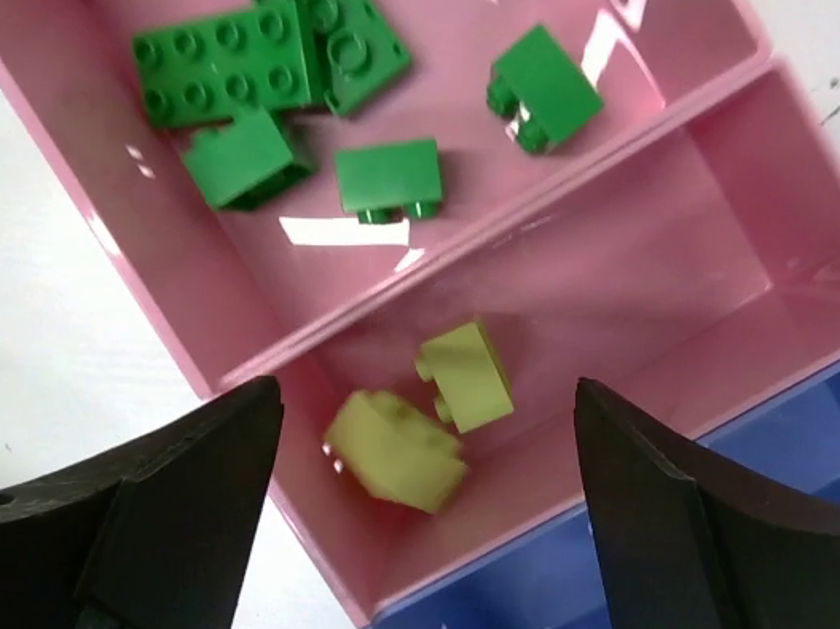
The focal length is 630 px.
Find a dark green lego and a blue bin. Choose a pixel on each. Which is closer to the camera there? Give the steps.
Dark green lego: at (388, 179), depth: about 19.1 cm
Blue bin: at (515, 628), depth: about 23.9 cm
Compare the depths: 19.1 < 23.9
Closer to the camera: dark green lego
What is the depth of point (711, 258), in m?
0.219
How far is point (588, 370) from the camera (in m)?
0.226
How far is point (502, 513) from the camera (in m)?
0.176
